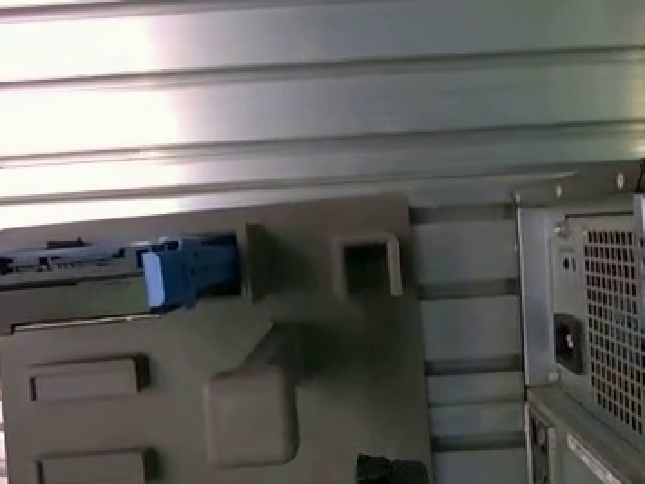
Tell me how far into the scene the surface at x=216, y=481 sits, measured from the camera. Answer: 37.5 centimeters
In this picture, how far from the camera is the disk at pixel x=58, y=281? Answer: 22.7 centimeters
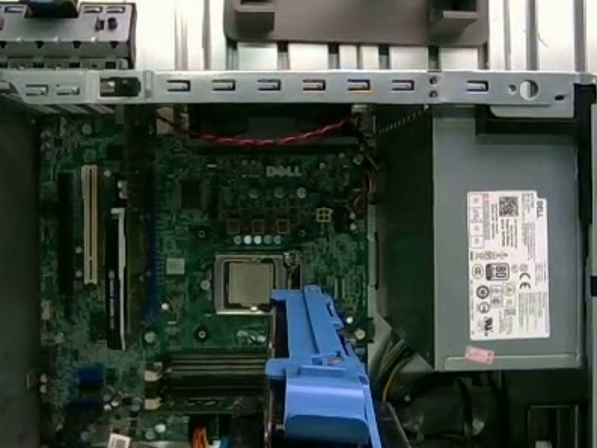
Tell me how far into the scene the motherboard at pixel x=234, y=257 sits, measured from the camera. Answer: 44.1 centimeters
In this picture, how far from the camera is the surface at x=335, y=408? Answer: 12.6 centimeters
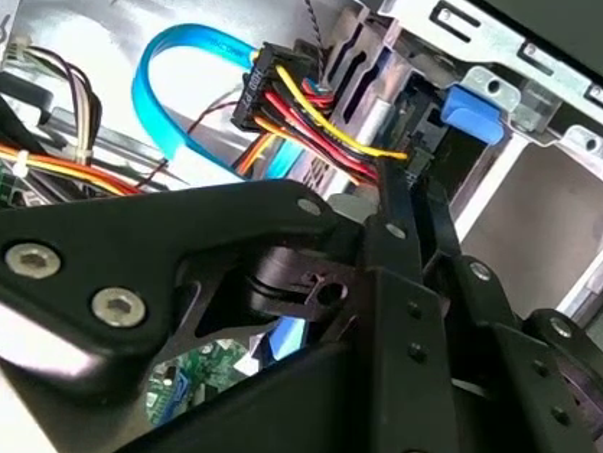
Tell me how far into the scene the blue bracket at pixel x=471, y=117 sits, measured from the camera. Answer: 14.5 centimeters
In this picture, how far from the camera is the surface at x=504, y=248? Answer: 24.8 centimeters
